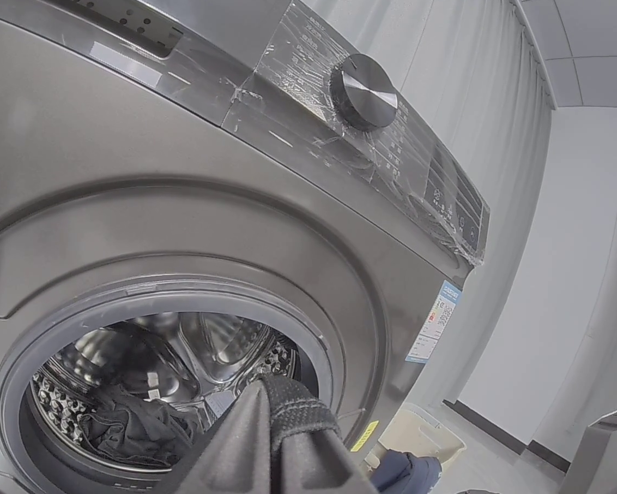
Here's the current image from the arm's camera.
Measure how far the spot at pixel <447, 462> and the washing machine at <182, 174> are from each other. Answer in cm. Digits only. 96.0
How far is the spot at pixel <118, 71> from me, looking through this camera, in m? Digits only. 0.117
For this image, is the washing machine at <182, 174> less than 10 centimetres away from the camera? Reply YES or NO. NO
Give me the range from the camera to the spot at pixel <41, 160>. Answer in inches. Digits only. 4.3
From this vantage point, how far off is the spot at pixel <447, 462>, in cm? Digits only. 66.4
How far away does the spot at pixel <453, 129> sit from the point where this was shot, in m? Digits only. 1.147
